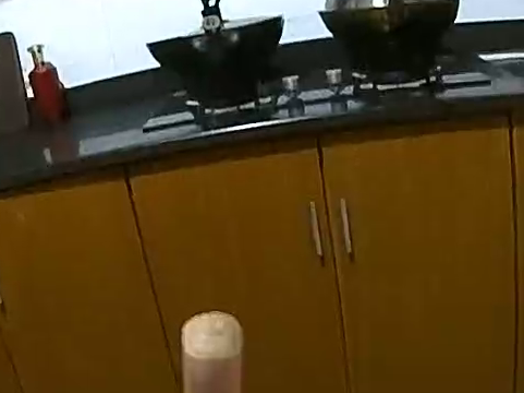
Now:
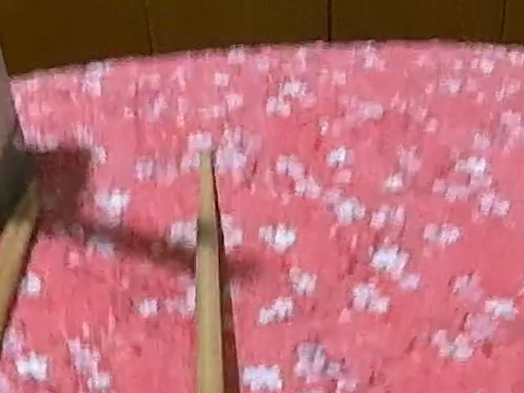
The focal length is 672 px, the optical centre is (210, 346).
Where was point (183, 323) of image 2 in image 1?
out of view
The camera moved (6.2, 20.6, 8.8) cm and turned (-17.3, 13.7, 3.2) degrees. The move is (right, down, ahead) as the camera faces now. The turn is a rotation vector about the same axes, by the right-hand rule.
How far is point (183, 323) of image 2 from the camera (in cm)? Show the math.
In image 1: out of view, so can't triangulate
Depth by eye ≈ 20.5 cm
